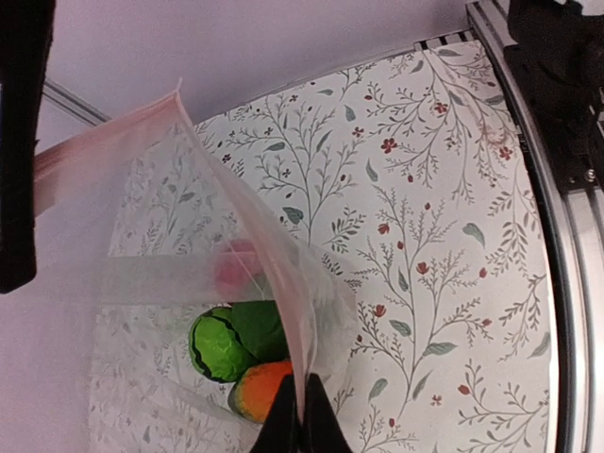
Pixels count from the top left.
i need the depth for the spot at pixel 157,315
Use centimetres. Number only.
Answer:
39.6
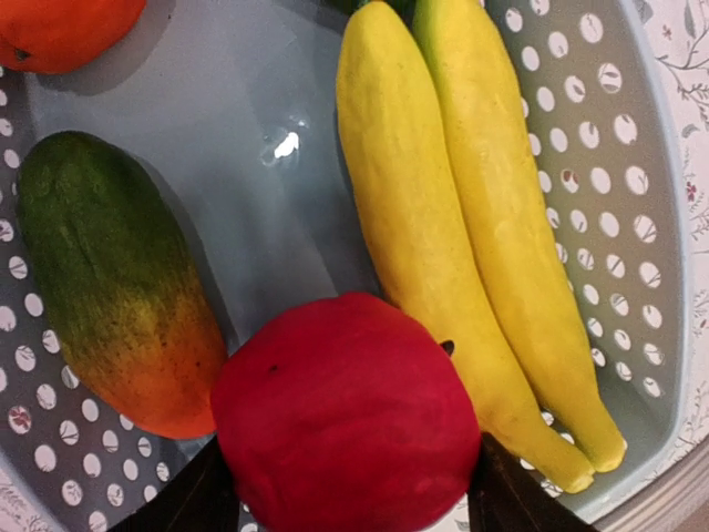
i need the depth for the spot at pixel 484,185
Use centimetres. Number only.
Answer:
11.8
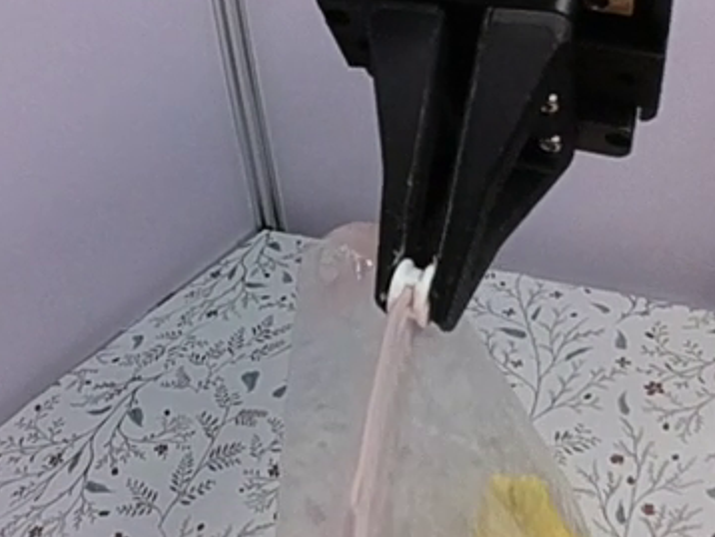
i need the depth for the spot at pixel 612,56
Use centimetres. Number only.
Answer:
17.3
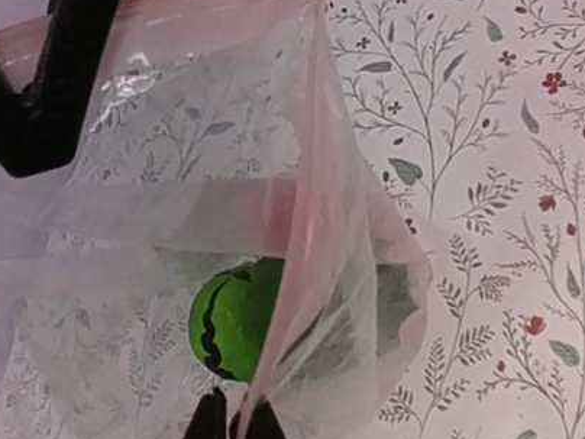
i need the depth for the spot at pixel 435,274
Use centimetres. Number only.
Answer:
32.7
